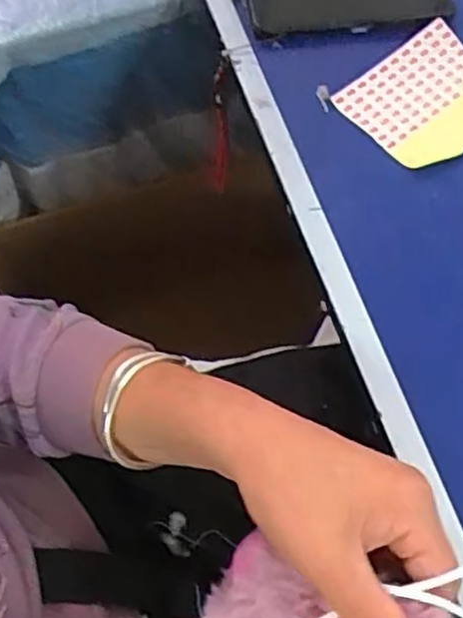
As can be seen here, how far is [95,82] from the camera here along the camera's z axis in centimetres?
64.7

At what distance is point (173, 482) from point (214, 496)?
0.103ft

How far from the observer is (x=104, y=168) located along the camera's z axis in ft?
2.42

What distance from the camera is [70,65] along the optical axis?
0.61m

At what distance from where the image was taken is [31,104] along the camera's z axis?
645mm

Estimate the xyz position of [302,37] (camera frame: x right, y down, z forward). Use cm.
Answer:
(5.6, -21.4, 53.9)

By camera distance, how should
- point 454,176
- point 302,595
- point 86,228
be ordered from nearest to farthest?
point 302,595 < point 454,176 < point 86,228

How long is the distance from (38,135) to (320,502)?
50.9 centimetres

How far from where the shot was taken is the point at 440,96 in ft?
1.71

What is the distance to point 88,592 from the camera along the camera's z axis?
428 mm

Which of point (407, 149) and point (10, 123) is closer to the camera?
point (407, 149)

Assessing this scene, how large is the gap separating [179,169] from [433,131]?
31.9 centimetres

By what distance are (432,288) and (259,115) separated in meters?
0.18

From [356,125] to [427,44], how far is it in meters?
0.10

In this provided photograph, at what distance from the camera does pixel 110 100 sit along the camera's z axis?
26.77 inches

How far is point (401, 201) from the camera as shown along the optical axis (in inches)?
19.90

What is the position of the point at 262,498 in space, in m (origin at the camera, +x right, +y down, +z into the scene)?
(0.015, 0.087, 0.316)

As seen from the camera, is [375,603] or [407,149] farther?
[407,149]

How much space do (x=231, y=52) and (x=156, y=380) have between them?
0.29 metres

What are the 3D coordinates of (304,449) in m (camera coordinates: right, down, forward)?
(0.034, 0.066, 0.323)

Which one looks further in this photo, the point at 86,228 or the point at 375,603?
the point at 86,228

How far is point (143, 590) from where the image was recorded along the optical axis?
46.1 cm

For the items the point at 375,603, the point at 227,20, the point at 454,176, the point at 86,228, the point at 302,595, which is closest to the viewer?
the point at 375,603
